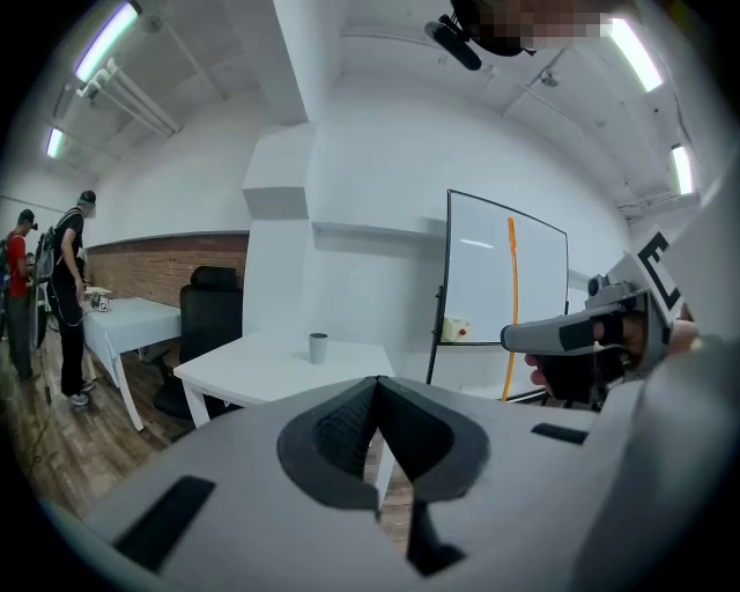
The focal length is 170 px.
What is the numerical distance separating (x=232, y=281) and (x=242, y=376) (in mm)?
874

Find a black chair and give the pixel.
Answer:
(208, 311)

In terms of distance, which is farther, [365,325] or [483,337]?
[365,325]

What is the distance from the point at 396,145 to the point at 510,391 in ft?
7.674

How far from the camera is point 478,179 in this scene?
3.506 feet

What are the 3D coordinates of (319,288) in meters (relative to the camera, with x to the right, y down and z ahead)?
(-0.360, -0.033, 1.166)

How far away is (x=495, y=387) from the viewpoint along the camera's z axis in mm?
1288

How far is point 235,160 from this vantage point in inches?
38.32

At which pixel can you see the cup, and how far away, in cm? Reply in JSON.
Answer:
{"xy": [319, 346], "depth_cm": 66.9}

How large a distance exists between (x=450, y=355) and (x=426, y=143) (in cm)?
162.4

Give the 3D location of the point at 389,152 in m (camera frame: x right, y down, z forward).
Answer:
(0.118, -0.985, 1.017)

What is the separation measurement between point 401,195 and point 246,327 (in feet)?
4.267

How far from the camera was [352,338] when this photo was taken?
3.897 ft

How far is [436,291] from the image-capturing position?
3.980ft

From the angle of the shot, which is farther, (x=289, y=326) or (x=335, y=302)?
(x=335, y=302)

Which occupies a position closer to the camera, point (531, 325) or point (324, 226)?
point (531, 325)

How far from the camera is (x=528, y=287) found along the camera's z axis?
937mm

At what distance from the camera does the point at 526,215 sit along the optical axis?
3.037ft

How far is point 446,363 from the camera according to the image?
1.238 meters
